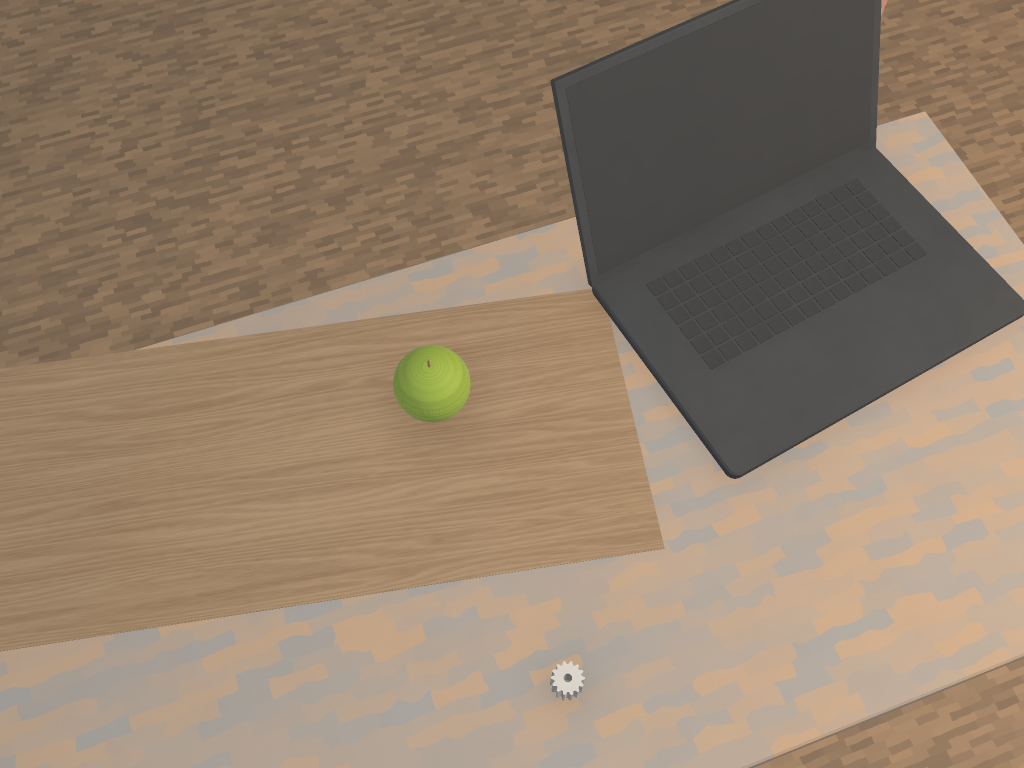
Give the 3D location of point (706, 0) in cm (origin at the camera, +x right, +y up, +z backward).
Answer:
(43.2, 85.2, -230.4)

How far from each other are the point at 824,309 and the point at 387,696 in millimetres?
545

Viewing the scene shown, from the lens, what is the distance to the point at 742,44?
37.40 inches

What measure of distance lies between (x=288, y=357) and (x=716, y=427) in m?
0.41

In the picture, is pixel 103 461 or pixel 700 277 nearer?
pixel 103 461

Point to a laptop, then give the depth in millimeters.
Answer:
(764, 224), 1056 millimeters

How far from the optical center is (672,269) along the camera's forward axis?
103.1cm

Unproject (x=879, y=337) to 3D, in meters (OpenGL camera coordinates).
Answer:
(0.351, 0.044, -0.992)

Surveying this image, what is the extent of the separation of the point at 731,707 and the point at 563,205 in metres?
1.34

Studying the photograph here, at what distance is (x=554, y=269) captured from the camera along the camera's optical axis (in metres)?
1.05

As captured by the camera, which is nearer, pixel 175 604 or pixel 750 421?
pixel 175 604

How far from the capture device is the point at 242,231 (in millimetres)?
2009

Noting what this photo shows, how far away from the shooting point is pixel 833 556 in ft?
2.96

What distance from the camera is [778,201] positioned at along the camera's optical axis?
107.1 centimetres

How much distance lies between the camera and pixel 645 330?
99.8 centimetres

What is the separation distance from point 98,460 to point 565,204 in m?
1.26

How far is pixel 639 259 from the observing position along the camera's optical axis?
103.2 centimetres

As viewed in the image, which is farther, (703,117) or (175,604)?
(703,117)
